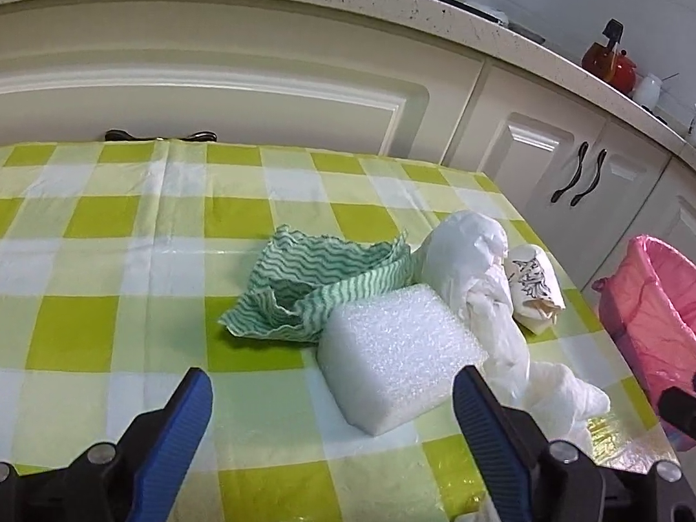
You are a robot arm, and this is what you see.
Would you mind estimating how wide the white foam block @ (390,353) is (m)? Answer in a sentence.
The estimated width of the white foam block @ (390,353) is 0.080 m.

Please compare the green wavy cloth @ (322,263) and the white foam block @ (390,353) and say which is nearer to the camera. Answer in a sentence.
Checking the green wavy cloth @ (322,263) against the white foam block @ (390,353), the one with less depth is the white foam block.

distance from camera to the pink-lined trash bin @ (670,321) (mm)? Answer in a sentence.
In camera coordinates, the pink-lined trash bin @ (670,321) has a depth of 265 mm.

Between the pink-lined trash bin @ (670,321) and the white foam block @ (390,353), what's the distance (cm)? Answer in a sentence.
Measured point to point, the pink-lined trash bin @ (670,321) and the white foam block @ (390,353) are 28.9 cm apart.

